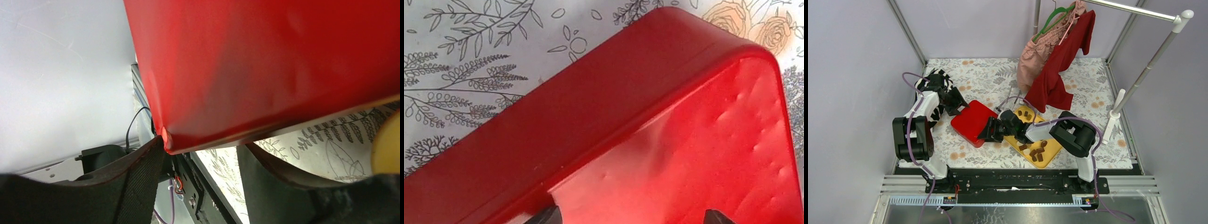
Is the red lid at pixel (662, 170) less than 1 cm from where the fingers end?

no

